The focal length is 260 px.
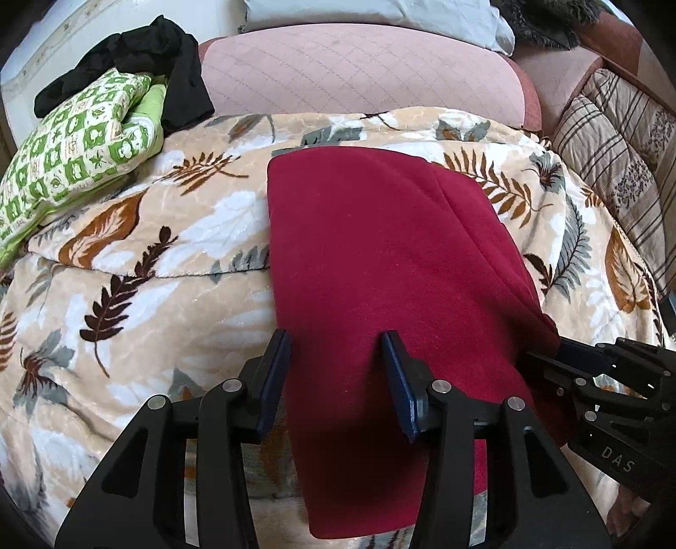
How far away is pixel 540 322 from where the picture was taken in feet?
0.41

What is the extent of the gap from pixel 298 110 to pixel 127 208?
0.29m

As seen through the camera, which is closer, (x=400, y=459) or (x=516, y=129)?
(x=400, y=459)

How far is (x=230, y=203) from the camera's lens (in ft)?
0.83

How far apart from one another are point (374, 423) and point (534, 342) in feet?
0.36

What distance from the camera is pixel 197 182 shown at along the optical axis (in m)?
0.26

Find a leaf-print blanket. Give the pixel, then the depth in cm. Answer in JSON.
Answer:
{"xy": [140, 270], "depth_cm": 20.5}

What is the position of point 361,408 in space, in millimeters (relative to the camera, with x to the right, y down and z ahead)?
(12, 56, 106)

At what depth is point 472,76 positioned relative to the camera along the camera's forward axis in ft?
1.06

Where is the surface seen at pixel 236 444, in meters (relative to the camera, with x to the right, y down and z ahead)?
(-0.026, 0.044, 0.058)

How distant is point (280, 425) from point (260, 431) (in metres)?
0.09

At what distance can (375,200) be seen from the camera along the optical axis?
6.47 inches

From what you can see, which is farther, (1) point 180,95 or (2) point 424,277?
(1) point 180,95

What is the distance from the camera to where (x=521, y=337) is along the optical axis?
0.13 m

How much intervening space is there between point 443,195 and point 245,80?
1.184ft

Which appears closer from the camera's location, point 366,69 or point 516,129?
point 366,69

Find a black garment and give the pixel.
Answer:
(140, 55)

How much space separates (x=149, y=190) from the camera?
26.2 cm

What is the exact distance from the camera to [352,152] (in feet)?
0.63
